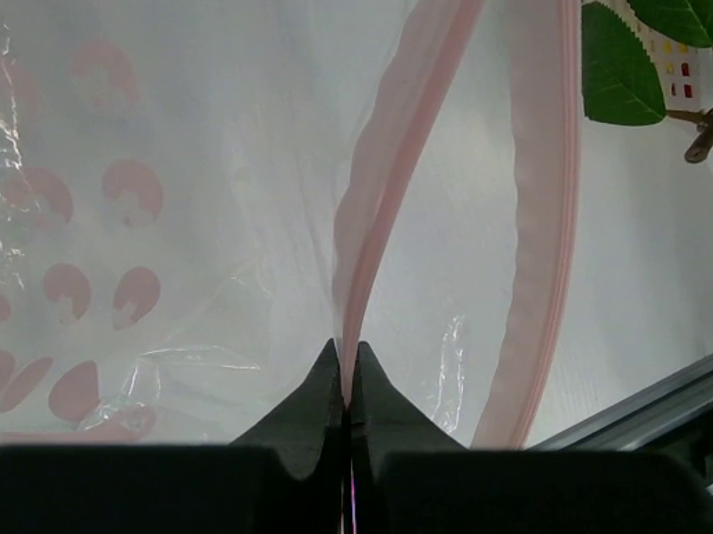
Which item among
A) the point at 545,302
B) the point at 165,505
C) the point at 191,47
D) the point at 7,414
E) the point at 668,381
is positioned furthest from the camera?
the point at 668,381

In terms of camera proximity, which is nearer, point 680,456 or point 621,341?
point 621,341

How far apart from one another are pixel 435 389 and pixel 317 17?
238 millimetres

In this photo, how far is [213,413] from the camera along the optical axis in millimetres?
329

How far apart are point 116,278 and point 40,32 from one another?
0.399 ft

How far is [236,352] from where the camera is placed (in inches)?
12.60

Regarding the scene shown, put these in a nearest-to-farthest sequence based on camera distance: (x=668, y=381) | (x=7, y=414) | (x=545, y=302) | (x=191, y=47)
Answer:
(x=191, y=47) → (x=7, y=414) → (x=545, y=302) → (x=668, y=381)

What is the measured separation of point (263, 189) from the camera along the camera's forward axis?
293mm

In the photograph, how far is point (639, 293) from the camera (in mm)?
381

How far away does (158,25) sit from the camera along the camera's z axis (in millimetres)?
257

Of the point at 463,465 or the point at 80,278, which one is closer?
the point at 463,465

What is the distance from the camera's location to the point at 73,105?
25.9 cm

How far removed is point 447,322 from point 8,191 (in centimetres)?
25.5

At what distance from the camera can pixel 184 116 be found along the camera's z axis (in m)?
0.27

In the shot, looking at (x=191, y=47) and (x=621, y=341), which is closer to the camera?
(x=191, y=47)

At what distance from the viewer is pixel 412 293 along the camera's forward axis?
0.33m

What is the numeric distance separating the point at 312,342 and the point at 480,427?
141mm

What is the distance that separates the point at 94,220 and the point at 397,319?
180mm

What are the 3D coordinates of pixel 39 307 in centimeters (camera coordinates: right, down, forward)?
(-16.9, 2.1, 28.4)

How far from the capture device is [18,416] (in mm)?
296

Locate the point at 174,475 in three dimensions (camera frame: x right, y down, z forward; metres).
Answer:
(-0.011, 0.013, 0.033)

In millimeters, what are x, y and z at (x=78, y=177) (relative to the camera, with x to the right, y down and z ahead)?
(-139, -45, 269)

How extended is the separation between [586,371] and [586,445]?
6.6 centimetres
